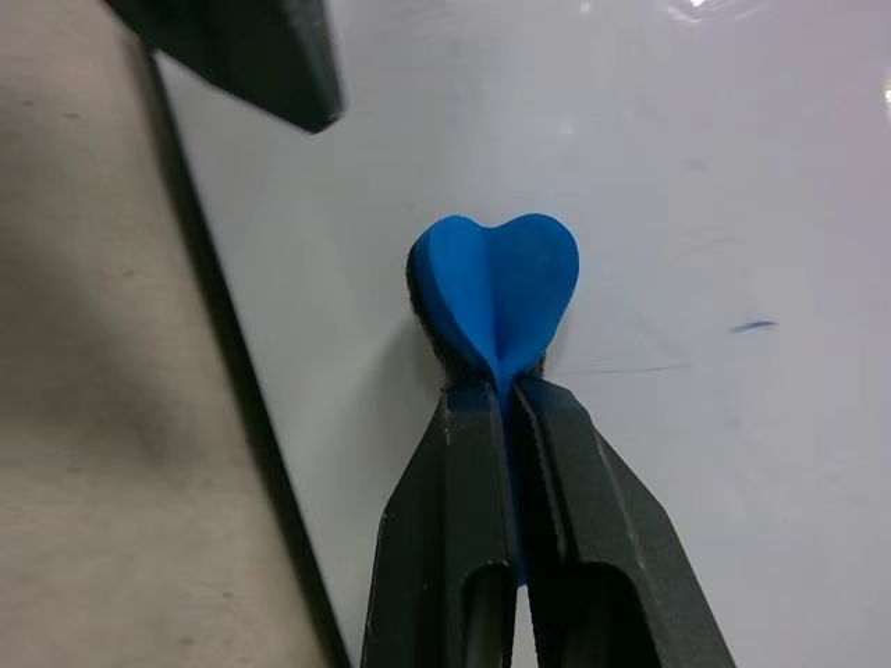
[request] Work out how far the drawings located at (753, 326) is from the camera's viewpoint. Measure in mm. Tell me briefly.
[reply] From where the picture was taken, the drawings located at (753, 326) is about 110 mm away.
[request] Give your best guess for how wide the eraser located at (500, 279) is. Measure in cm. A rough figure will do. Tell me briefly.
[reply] The eraser located at (500, 279) measures 3 cm across.
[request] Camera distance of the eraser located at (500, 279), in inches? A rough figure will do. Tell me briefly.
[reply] Seen from the camera, the eraser located at (500, 279) lies at a depth of 4 in.
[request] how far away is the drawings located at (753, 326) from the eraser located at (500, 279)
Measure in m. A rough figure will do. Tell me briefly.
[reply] The eraser located at (500, 279) and the drawings located at (753, 326) are 0.05 m apart.
